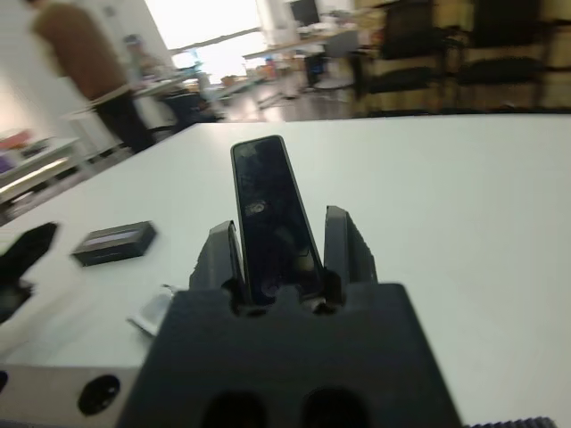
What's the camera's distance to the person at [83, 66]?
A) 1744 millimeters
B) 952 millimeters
A)
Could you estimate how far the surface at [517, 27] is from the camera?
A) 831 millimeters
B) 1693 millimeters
B)
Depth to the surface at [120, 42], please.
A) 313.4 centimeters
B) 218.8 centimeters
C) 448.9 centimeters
A)
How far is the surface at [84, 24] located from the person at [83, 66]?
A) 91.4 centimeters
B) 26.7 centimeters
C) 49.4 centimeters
B)
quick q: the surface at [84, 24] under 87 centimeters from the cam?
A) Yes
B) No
B)
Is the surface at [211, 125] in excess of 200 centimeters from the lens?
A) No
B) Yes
A)
